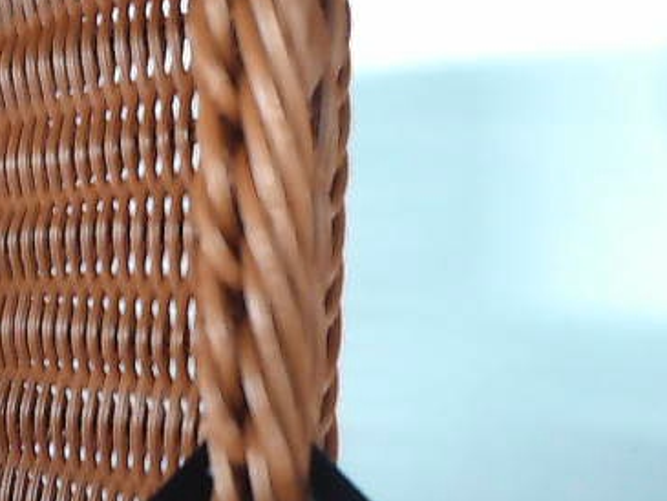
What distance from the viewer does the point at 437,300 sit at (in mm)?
353

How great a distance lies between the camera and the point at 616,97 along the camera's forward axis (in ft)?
1.23

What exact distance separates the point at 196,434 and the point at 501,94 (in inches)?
10.28

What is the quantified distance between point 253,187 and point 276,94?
12 mm

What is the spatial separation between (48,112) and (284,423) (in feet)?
0.48

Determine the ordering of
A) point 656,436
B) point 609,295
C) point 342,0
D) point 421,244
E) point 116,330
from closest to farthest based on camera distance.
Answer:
1. point 342,0
2. point 116,330
3. point 656,436
4. point 609,295
5. point 421,244

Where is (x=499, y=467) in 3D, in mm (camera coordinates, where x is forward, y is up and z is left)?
(315, -82, -63)

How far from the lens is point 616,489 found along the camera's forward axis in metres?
0.30

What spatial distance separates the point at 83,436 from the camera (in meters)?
0.20

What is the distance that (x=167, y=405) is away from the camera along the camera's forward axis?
0.611 feet

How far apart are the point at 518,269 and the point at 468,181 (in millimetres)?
49

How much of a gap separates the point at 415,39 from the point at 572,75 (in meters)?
0.08

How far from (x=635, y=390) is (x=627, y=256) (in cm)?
5.5

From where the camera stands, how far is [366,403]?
1.116 feet

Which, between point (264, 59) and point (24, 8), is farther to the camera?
point (24, 8)

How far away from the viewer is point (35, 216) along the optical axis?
21.8cm

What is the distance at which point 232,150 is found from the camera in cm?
10.8

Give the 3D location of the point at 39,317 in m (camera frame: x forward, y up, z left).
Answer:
(0.213, -0.018, 0.078)

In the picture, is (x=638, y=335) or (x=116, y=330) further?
(x=638, y=335)

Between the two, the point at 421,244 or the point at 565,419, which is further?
the point at 421,244

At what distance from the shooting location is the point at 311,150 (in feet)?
0.36

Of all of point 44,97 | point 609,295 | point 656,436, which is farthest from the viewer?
point 609,295

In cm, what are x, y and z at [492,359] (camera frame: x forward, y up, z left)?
(33.4, -4.4, -6.3)
